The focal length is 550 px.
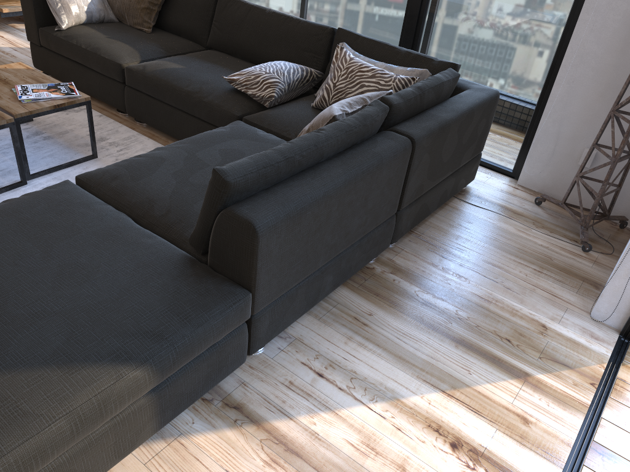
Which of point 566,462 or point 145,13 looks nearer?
point 566,462

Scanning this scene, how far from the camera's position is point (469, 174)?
3122 mm

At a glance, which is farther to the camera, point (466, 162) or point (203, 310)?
point (466, 162)

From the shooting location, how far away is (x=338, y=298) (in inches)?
89.3

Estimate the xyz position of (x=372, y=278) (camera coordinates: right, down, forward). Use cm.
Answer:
(25, 15, 241)

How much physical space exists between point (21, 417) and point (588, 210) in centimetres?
286

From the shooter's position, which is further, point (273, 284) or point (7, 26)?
point (7, 26)

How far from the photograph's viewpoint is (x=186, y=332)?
155 cm

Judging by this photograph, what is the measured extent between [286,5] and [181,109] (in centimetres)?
140

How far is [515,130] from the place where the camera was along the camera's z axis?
3315mm

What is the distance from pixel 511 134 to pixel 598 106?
533 mm

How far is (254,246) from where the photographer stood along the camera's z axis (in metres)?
1.64

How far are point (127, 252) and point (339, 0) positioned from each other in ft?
8.71

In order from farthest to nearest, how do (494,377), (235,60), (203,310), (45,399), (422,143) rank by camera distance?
(235,60) → (422,143) → (494,377) → (203,310) → (45,399)

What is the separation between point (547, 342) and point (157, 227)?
1590 mm

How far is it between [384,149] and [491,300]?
0.83 meters

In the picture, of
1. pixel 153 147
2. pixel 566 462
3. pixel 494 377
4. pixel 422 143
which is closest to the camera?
pixel 566 462

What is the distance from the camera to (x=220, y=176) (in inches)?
63.5

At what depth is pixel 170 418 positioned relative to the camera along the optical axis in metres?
1.64

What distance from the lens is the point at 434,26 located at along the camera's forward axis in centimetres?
336

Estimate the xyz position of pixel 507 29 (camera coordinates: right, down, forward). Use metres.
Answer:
(1.10, -1.23, 3.11)

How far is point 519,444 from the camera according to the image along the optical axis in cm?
178

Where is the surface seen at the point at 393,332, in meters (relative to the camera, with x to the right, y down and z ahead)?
(0.31, 0.35, 2.14)
